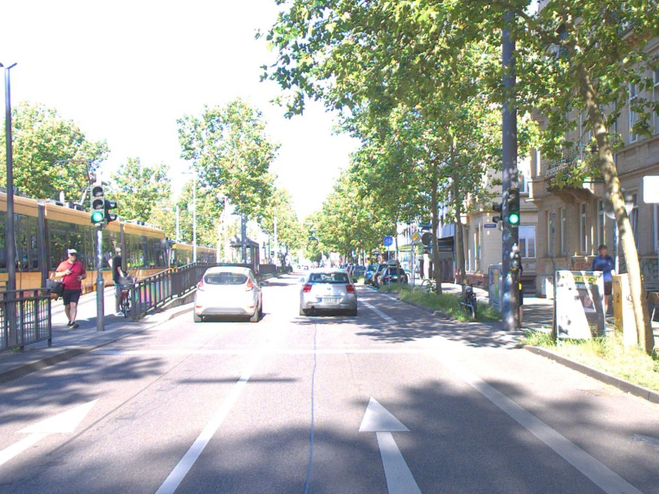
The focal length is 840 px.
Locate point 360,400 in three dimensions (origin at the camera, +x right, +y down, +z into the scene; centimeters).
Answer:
(36, 169, 965)

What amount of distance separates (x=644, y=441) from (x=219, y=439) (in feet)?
12.1

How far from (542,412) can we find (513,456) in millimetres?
2173

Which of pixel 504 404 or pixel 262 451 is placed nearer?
pixel 262 451

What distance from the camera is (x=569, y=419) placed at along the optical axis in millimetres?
8210

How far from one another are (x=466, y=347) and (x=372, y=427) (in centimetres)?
816

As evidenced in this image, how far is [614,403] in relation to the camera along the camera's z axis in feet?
29.7

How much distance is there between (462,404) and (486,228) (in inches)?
1656

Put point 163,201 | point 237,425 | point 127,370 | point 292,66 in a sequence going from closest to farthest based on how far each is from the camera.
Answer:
point 237,425 < point 127,370 < point 292,66 < point 163,201

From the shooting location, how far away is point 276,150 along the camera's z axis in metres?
49.2

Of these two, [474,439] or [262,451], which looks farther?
[474,439]

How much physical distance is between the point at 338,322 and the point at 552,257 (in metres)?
16.5

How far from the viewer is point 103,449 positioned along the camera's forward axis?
704cm

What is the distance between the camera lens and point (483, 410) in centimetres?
875

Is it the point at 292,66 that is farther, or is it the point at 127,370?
the point at 292,66

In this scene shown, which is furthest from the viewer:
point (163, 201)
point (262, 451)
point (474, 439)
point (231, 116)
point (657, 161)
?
point (163, 201)

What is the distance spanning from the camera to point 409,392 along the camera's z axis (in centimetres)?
1013

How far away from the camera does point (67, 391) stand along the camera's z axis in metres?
10.3

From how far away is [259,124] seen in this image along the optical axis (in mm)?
50612

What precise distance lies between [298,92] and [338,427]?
704 centimetres

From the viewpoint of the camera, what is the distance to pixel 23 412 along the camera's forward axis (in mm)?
8834

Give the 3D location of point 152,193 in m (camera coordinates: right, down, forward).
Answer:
(-16.54, -4.80, 80.27)

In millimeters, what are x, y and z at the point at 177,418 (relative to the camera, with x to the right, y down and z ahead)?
(-1504, 1624, 8444)
